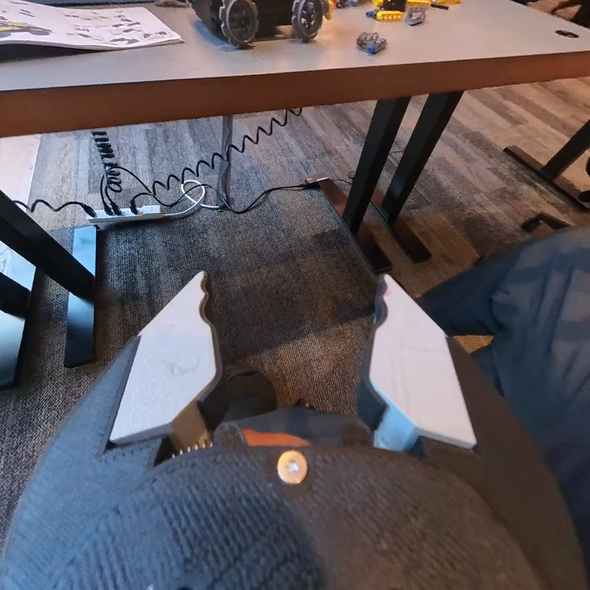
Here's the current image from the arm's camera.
What depth does the camera see the surface at (x=189, y=141) at?
a: 53.1 inches
b: 77.6 inches
Answer: a: 53.1 inches
What depth does the camera see the surface at (x=79, y=269) at?
a: 63.9 inches
b: 31.2 inches
c: 91.6 inches
d: 44.6 inches
Answer: b: 31.2 inches
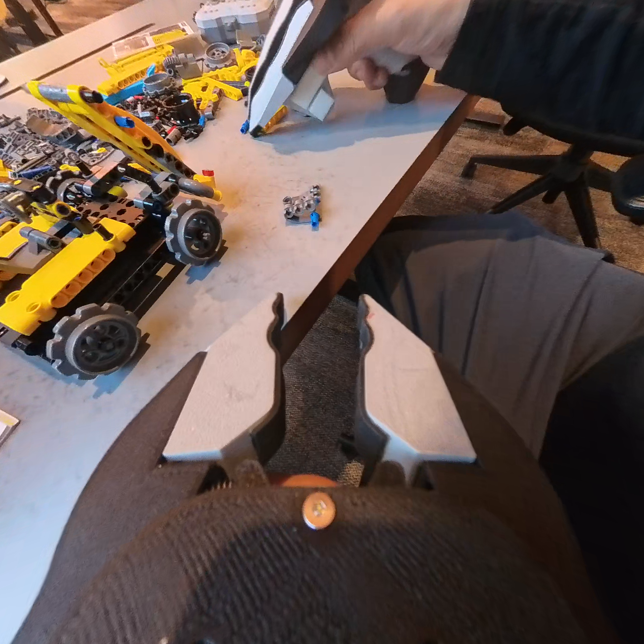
What depth does the camera see the surface at (x=30, y=556) at?
a: 4.4 inches
b: 7.1 inches
Answer: a: 4.4 inches
What depth does the camera see the surface at (x=445, y=152) at?
a: 51.2 inches
b: 27.6 inches
Answer: a: 51.2 inches
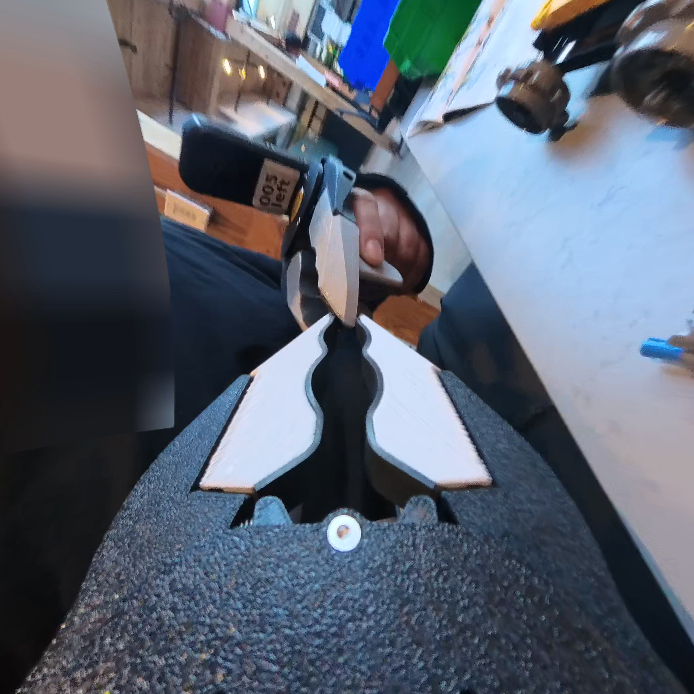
What depth does the camera see the surface at (x=428, y=413) at?
a: 3.2 inches
b: 5.1 inches
Answer: a: 3.2 inches
What depth does the camera see the surface at (x=423, y=149) at?
a: 14.7 inches
b: 8.1 inches
c: 26.6 inches
Answer: a: 14.7 inches
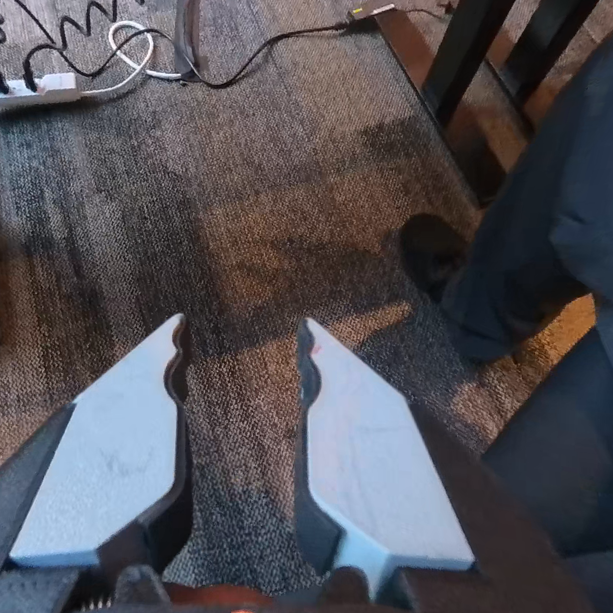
What depth does the camera see the surface at (x=218, y=477) at?
a: 11.4 inches
b: 24.6 inches
c: 53.1 inches
Answer: b: 24.6 inches
What depth does the camera see the surface at (x=38, y=398) at?
a: 24.8 inches
b: 47.4 inches
Answer: a: 24.8 inches
